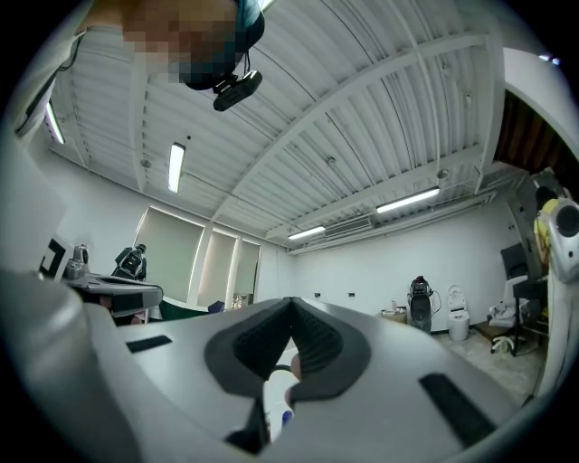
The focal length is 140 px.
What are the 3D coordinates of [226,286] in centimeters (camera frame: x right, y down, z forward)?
(-190.6, 154.6, 346.4)

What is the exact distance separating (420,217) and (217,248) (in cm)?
521.4

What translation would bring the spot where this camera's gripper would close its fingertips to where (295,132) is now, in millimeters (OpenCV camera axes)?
(18, -1154, 1217)

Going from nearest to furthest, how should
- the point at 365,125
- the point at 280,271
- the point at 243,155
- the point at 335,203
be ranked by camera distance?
the point at 365,125 < the point at 243,155 < the point at 335,203 < the point at 280,271

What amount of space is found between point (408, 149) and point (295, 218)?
276.5cm

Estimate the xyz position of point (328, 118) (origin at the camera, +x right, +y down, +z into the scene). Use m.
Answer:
(0.405, -1.324, 1.312)

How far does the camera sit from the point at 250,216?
3.528 m

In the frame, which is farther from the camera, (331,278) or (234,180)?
(331,278)

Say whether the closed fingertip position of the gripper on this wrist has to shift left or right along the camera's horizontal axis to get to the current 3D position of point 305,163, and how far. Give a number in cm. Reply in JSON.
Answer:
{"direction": "right", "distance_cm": 17.4}

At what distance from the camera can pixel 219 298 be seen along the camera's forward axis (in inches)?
126.36

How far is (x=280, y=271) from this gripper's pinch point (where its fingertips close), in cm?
493.4

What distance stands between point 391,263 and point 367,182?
215.0 centimetres

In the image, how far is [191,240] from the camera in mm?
3110

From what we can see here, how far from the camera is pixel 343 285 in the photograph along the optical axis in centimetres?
368.3

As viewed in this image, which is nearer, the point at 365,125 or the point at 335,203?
the point at 365,125

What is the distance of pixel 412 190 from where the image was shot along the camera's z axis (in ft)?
7.089

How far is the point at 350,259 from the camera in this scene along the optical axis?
378.5cm

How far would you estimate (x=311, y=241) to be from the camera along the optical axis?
15.461ft

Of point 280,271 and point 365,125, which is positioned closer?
point 365,125

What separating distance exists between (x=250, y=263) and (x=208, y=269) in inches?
51.31

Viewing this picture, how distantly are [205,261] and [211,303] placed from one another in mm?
1118

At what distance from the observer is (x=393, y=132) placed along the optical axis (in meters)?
1.312

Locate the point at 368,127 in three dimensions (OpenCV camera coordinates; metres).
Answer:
(0.925, -1.303, 1.330)

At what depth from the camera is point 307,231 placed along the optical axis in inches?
135.68

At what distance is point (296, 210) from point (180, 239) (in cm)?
305.9

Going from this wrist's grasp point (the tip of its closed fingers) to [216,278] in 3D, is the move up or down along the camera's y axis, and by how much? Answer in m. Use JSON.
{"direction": "down", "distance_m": 1.227}

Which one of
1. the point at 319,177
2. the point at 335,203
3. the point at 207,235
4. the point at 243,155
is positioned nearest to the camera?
the point at 243,155
